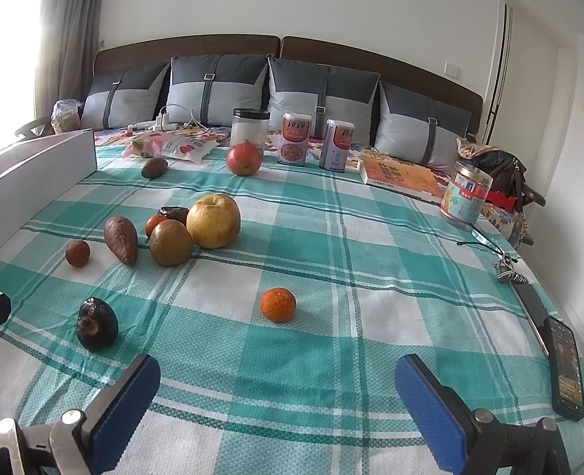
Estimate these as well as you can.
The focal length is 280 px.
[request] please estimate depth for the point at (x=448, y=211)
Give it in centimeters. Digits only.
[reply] 52.4
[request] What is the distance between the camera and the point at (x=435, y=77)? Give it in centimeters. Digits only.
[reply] 131.9
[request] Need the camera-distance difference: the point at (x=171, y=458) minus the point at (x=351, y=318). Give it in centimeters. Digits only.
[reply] -13.4
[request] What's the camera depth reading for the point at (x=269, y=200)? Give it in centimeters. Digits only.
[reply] 45.1
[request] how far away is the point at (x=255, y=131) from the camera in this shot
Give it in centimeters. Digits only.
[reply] 59.8
